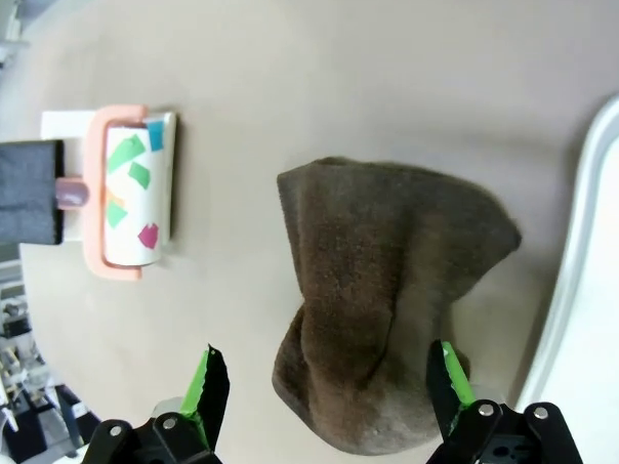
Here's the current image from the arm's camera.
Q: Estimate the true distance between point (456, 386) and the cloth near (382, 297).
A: 93 mm.
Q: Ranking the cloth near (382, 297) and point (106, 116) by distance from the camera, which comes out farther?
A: Point (106, 116).
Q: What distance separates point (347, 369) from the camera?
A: 196 mm.
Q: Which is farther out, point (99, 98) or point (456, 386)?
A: Point (99, 98).
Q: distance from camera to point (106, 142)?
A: 247 mm.
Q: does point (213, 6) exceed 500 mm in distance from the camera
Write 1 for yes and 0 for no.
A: 0
